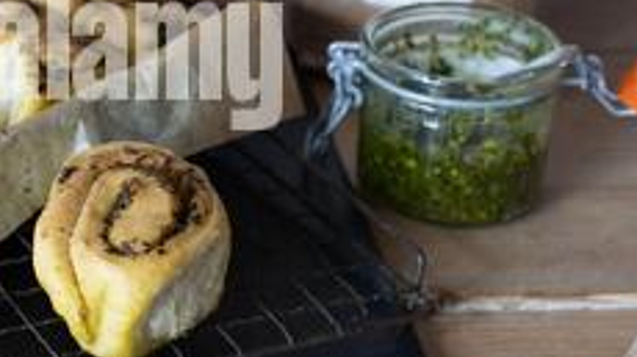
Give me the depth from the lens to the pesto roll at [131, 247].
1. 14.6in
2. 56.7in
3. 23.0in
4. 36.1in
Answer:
4.
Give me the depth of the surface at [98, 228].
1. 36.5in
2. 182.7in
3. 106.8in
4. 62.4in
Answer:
1.
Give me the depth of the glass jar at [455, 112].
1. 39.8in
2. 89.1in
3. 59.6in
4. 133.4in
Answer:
1.
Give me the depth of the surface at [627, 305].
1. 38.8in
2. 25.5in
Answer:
1.
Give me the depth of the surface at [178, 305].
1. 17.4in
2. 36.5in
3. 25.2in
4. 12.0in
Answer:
2.
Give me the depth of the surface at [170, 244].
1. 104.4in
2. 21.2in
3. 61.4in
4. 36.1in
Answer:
4.
